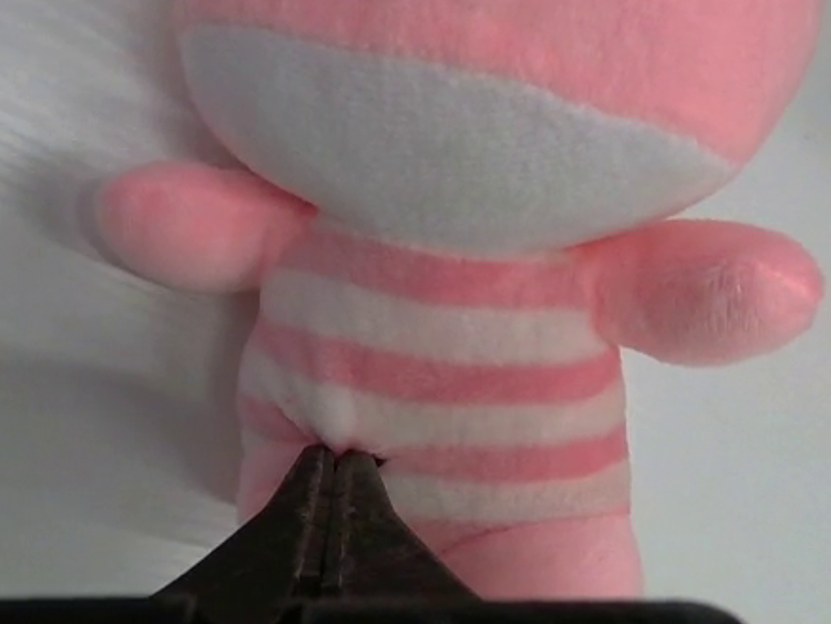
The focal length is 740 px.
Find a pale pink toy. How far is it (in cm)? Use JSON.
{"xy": [465, 103], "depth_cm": 11.7}
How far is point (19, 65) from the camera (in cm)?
14.9
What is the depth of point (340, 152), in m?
0.130
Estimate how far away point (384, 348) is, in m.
0.140
